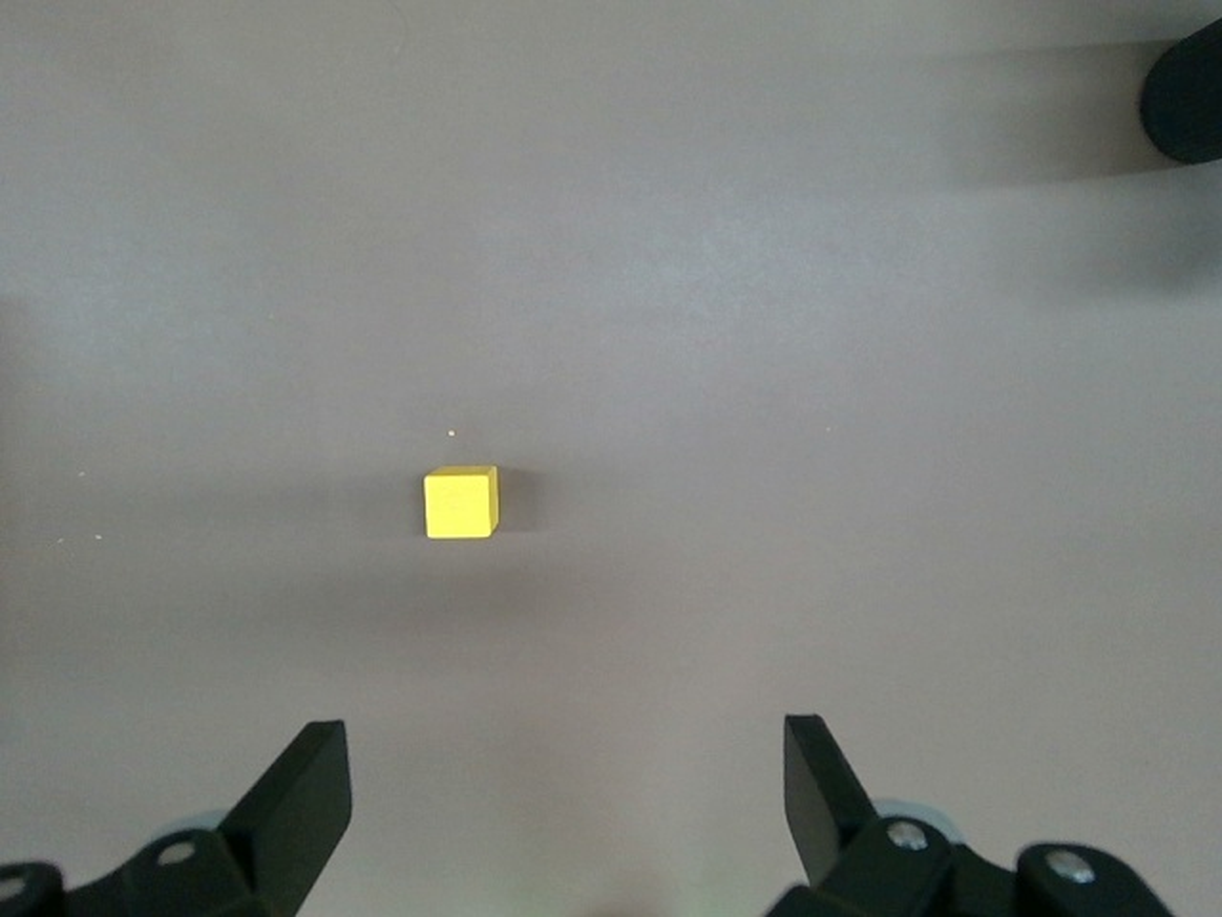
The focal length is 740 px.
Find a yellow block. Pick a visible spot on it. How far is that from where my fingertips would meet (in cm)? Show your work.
Where the fingertips would meet: pixel (567, 730), depth ≈ 16.4 cm
Yellow block: pixel (461, 491), depth ≈ 55.9 cm
Forward = object depth - fingertip depth = 55.9 - 16.4 = 39.5 cm
Right of the fingertips ≈ -10.6 cm
Down from the fingertips ≈ -3.7 cm
Straight-line distance = √(forward² + right² + down²) = √(39.5² + (-10.6)² + (-3.7)²) = 41.1 cm
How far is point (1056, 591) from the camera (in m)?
0.632
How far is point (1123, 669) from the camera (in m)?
0.643
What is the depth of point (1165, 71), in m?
0.553
